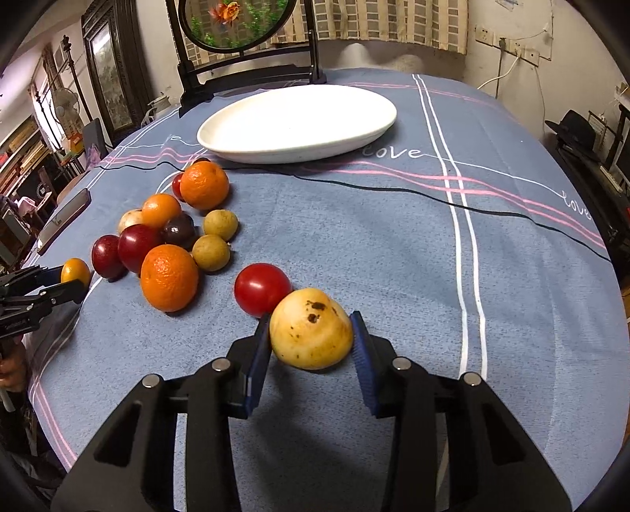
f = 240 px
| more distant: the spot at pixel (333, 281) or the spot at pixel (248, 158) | The spot at pixel (248, 158) |
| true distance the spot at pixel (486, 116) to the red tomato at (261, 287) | 17.3in |
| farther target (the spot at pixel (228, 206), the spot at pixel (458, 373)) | The spot at pixel (228, 206) |
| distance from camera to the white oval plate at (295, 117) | 12.1in |
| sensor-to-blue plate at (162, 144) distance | Can't see any blue plate |
